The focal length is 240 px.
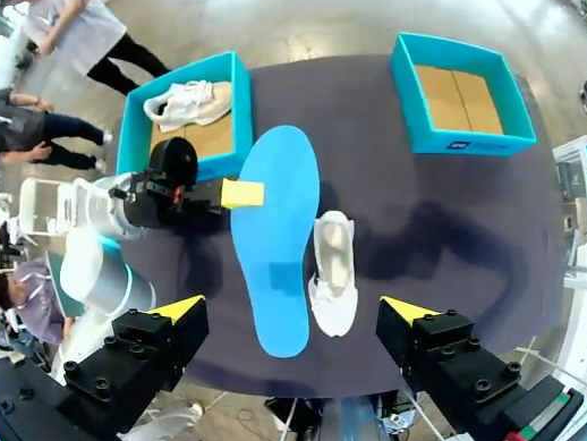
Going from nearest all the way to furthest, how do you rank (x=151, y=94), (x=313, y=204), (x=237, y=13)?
(x=313, y=204), (x=151, y=94), (x=237, y=13)

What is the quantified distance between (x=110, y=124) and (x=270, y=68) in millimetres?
2079

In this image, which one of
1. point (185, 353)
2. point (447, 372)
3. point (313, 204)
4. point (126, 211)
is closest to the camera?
point (447, 372)

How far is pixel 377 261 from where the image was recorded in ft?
1.783

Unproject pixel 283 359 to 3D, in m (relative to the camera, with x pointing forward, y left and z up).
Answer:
(0.565, 0.026, -0.376)

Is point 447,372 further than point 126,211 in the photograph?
No

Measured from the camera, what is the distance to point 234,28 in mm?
1543

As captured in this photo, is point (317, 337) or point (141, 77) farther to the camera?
point (141, 77)

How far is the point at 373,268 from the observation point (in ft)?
1.784

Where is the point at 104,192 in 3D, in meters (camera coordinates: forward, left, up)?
(0.243, 0.251, 0.036)

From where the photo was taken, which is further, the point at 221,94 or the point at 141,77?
the point at 141,77

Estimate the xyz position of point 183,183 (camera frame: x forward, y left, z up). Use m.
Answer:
(0.263, 0.133, 0.044)

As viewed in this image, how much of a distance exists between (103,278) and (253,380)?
52.1 centimetres

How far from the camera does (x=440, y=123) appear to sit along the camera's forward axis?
20.65 inches

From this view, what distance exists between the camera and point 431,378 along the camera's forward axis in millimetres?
57

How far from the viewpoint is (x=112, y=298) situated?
0.269 m

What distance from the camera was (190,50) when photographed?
159.1cm

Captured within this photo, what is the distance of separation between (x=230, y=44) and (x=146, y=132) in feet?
4.860

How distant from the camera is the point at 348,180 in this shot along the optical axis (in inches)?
22.14

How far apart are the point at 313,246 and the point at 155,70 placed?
1.849 metres

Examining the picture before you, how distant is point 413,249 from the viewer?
53.1 cm

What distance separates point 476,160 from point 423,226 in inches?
10.41

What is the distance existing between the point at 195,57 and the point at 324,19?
3.742 ft
